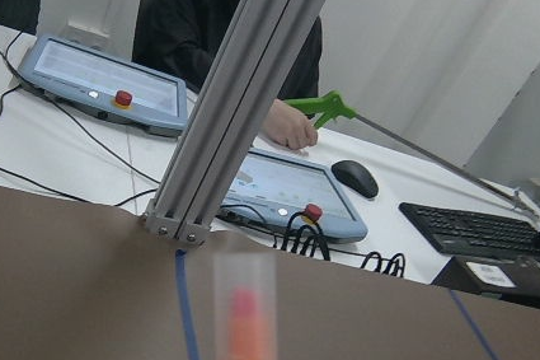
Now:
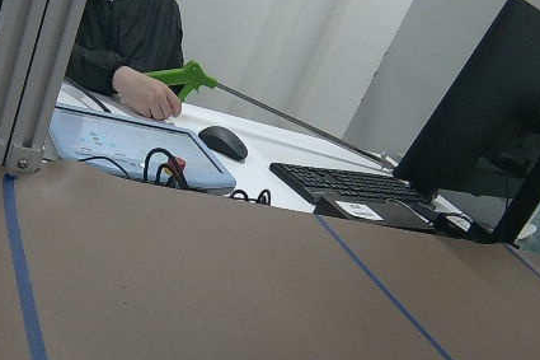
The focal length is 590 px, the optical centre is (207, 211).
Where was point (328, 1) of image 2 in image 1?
[475, 9]
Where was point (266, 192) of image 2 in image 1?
[399, 256]
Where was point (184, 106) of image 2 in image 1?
[320, 133]
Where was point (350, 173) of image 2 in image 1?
[481, 217]
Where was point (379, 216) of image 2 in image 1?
[511, 282]
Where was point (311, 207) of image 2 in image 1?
[440, 262]
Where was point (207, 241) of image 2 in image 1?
[347, 322]
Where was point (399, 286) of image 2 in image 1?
out of view
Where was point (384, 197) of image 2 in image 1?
[515, 250]
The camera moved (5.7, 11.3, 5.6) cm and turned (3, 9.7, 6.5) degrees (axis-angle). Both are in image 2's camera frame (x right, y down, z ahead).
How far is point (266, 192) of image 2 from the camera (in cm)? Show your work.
Match in image 1: (399, 256)
Lens distortion: small
Corrected for the turn = (399, 256) rotated by (-3, -9.7, -6.5) degrees = (299, 269)
Disparity in y = 269 - 192 = 77 px
Pixels from centre = 269 - 211 = 58 px
Depth = (focal length × move down - pixels from centre × move ahead) / disparity = (590 × 11.3 - 58 × 5.6) / 77 = (6667 - 324.8) / 77 = 6342.2 / 77 = 82.4 cm
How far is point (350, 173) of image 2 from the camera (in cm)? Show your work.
Match in image 1: (481, 217)
Lens distortion: small
Corrected for the turn = (481, 217) rotated by (-3, -9.7, -6.5) degrees = (368, 223)
Disparity in y = 223 - 173 = 50 px
Pixels from centre = 223 - 211 = 12 px
Depth = (focal length × move down - pixels from centre × move ahead) / disparity = (590 × 11.3 - 12 × 5.6) / 50 = (6667 - 67.2) / 50 = 6599.8 / 50 = 132.0 cm
